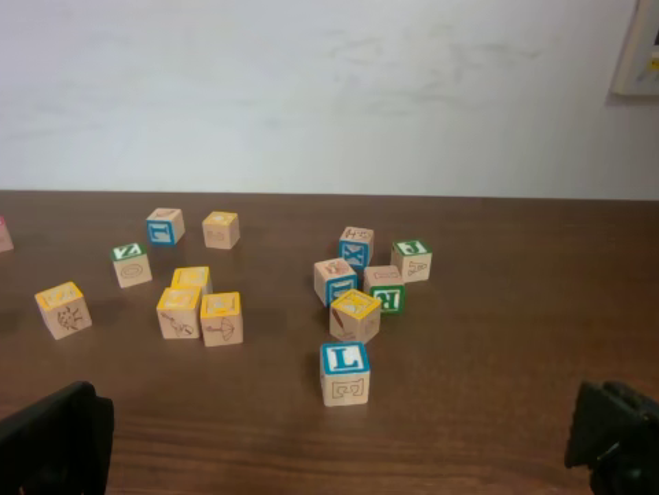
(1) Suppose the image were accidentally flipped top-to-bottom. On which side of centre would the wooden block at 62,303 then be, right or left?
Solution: Left
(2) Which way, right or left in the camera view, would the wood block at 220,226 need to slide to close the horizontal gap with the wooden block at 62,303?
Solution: Left
